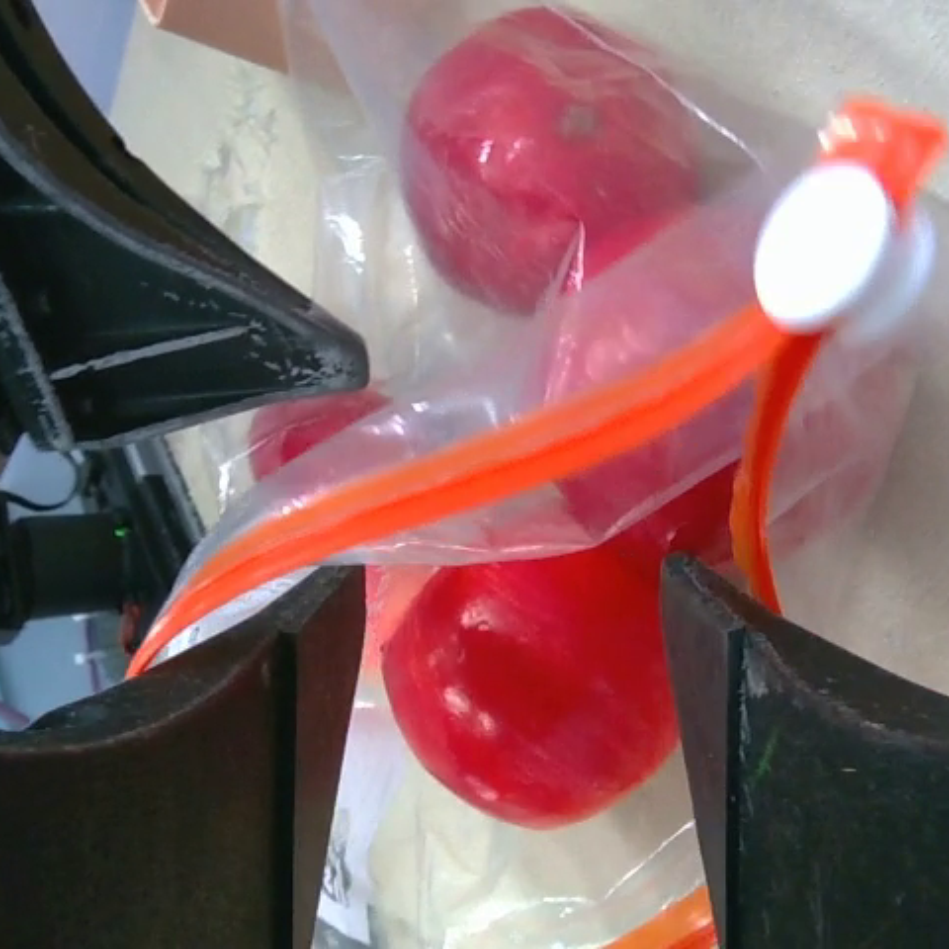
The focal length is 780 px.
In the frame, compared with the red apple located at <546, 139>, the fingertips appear lower.
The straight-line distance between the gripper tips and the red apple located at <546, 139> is 10.0 centimetres.
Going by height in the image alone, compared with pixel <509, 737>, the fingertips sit higher.
